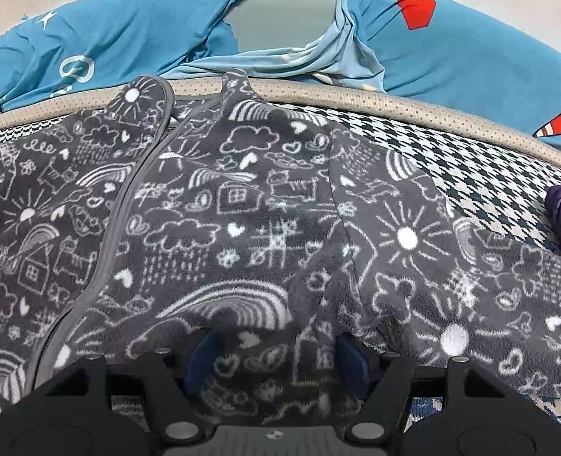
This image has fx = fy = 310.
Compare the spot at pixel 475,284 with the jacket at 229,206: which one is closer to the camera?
the spot at pixel 475,284
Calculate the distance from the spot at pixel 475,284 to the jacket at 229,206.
16.3 cm
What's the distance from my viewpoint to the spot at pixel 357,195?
21.4 cm
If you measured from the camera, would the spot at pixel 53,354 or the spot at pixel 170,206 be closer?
the spot at pixel 53,354
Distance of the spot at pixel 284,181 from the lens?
22.6 cm
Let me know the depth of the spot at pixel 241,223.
19.9 cm
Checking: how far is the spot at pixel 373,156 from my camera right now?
24.4 cm
